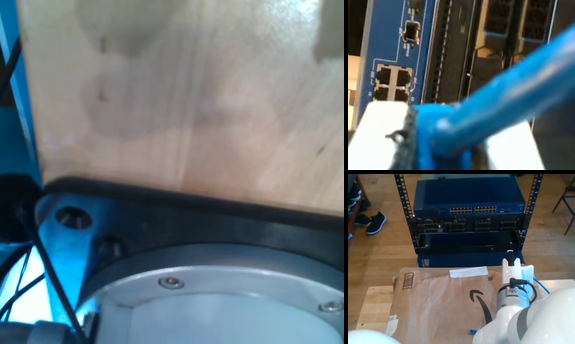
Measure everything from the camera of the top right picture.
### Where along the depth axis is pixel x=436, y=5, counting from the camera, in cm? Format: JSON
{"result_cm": 33.1}

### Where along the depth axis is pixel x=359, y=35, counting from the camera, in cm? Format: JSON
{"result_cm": 259.7}

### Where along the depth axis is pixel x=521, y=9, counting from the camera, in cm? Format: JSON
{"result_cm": 33.3}

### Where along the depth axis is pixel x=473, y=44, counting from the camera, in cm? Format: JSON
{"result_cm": 33.2}

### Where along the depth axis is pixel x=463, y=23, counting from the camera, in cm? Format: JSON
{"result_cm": 33.1}

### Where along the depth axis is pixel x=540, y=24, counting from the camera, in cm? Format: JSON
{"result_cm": 33.6}

